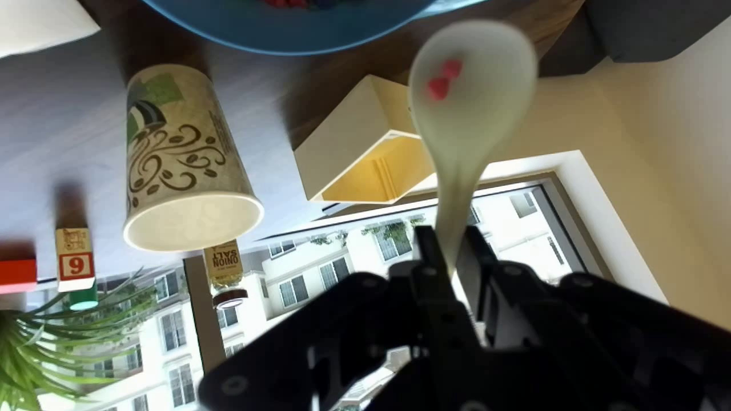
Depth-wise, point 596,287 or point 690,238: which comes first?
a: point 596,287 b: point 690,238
a
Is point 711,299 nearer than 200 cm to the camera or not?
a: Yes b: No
a
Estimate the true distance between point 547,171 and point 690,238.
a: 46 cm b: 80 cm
a
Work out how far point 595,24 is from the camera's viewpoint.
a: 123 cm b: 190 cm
a
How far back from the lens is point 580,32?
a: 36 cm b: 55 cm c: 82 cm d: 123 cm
d
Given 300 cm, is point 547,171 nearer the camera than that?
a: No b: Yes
b
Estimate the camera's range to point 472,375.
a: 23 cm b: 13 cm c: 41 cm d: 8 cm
d
